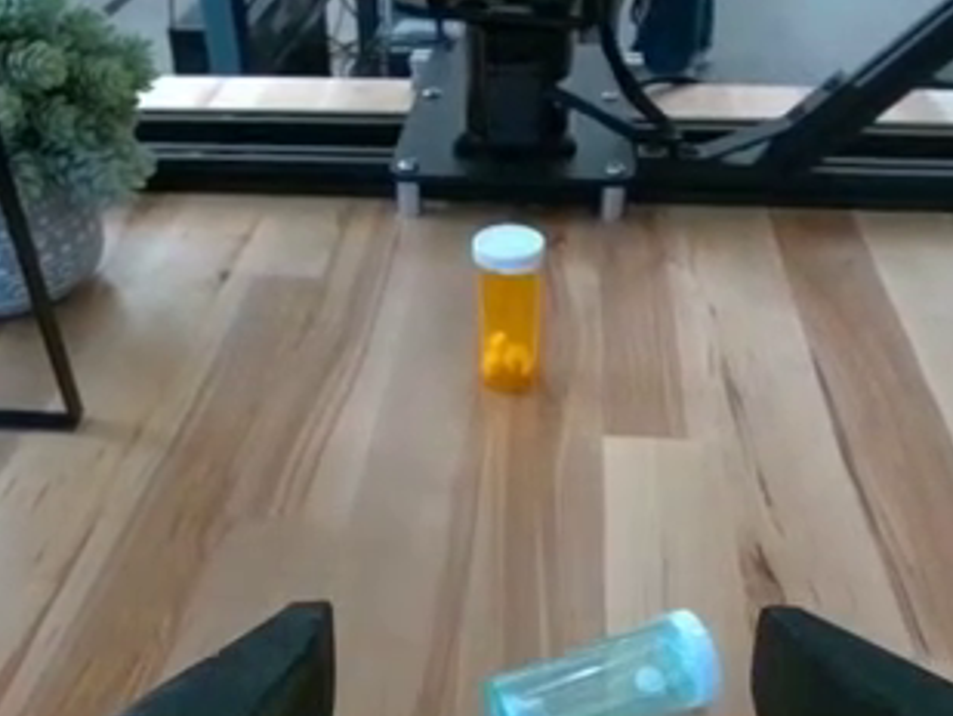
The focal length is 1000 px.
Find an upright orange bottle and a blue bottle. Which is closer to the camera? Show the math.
Upright orange bottle: at (510, 303), depth ≈ 38.3 cm
Blue bottle: at (599, 683), depth ≈ 27.4 cm
Comparison: 27.4 < 38.3
Answer: blue bottle
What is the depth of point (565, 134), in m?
0.530
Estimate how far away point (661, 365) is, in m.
0.418
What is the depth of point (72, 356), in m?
0.431
